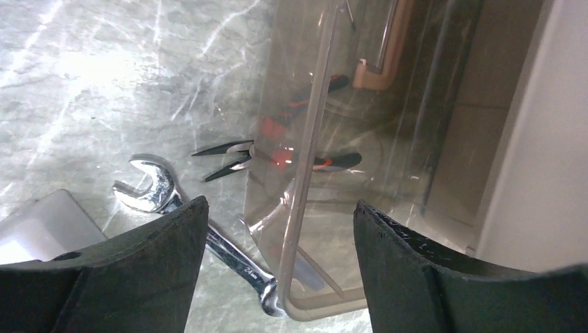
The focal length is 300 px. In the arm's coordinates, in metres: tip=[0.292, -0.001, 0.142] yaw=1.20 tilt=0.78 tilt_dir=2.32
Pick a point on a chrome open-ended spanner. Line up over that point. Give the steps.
Chrome open-ended spanner: at (160, 199)
Where the gripper would land: (227, 159)
Error right in the image ≈ -0.058 m
Error up in the image ≈ -0.029 m
Image right, in the arm's axes = (cos(yaw), sin(yaw)) = (cos(1.20), sin(1.20)) = (0.362, 0.932)
Image up, in the arm's axes = (-sin(yaw), cos(yaw)) = (-0.932, 0.362)
Move = error right · image right + error up · image up = -0.058 · (0.362, 0.932) + (-0.029) · (-0.932, 0.362) = (0.006, -0.065) m
Goal = tip + move = (0.292, -0.001) + (0.006, -0.065) = (0.298, -0.066) m
Distance to move = √(0.006² + (-0.065)²) = 0.065 m
Lined up before the move (within 0.02 m)? 0.065 ≥ 0.02, so no
